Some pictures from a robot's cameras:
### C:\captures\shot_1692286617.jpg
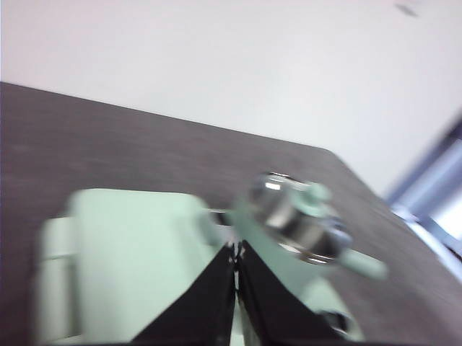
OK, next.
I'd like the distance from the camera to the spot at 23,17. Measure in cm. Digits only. 56.4
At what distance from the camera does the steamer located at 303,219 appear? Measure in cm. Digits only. 40.3
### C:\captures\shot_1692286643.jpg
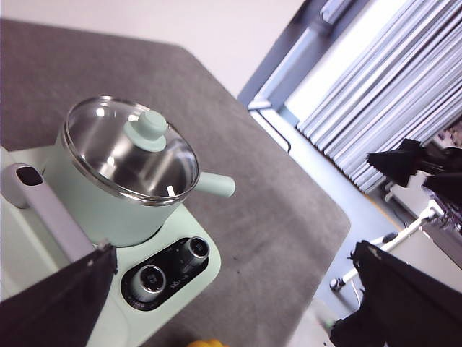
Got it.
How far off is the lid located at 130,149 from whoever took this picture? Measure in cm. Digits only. 34.9
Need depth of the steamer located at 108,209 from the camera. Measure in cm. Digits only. 33.0
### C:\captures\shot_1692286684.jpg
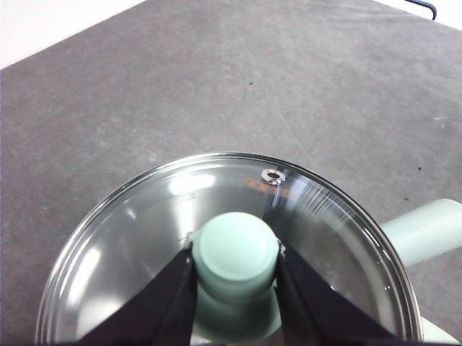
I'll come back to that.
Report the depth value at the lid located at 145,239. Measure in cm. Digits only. 15.7
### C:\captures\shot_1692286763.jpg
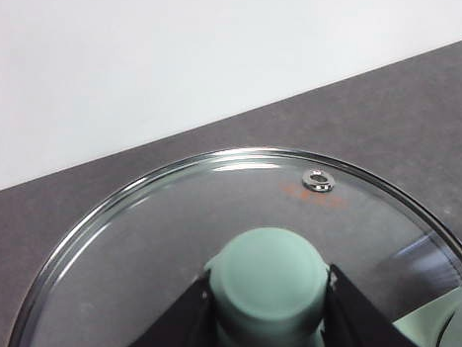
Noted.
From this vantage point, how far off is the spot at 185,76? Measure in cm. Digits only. 58.8
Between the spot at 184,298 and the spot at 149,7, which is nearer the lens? spot at 184,298
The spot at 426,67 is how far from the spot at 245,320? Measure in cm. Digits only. 72.5
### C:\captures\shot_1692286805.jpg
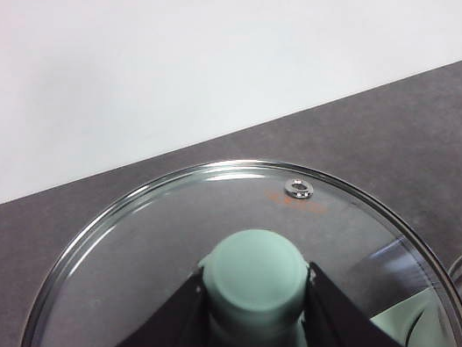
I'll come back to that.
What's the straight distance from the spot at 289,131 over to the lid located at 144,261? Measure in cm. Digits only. 53.6
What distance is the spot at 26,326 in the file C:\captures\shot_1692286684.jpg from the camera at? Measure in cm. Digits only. 26.2
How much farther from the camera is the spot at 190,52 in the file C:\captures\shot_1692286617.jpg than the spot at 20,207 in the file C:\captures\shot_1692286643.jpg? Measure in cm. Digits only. 43.5
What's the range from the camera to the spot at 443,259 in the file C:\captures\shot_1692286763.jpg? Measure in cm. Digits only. 15.7
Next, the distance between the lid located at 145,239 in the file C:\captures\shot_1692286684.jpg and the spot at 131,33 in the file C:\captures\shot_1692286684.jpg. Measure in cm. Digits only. 47.3
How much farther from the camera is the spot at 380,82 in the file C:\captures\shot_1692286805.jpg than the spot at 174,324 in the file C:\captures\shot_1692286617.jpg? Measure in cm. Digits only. 68.6
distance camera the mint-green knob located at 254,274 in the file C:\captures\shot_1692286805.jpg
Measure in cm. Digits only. 10.8
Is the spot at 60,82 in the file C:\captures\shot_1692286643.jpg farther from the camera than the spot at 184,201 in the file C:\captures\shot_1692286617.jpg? yes
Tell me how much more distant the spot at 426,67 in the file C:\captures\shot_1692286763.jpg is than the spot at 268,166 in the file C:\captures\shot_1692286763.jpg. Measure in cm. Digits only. 54.0
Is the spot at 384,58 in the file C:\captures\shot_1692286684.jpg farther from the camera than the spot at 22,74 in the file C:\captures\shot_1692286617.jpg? no
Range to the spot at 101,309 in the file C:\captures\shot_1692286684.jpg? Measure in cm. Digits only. 14.1
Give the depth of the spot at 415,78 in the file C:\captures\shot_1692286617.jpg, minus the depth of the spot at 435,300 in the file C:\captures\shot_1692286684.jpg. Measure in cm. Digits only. 84.2
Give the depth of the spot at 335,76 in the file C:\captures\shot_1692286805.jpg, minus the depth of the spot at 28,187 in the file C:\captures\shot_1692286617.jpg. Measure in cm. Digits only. 24.6
